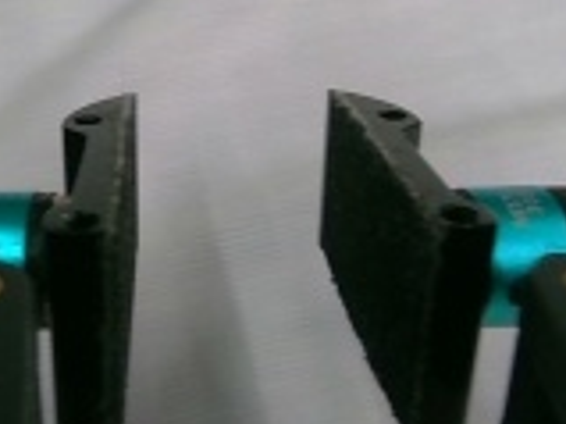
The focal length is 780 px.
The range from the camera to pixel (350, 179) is 4 inches.
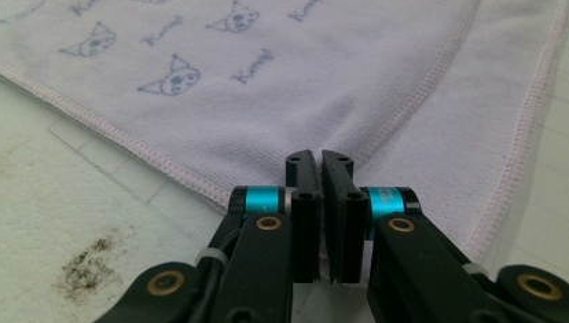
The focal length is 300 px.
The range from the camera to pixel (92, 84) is 6 inches.
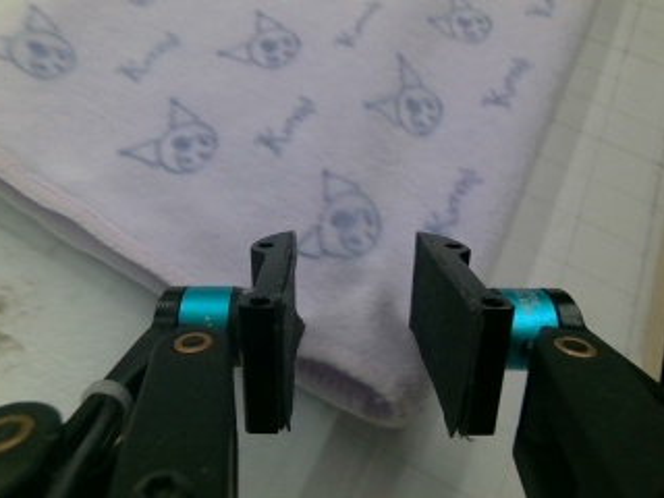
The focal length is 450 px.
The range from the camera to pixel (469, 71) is 7 inches.
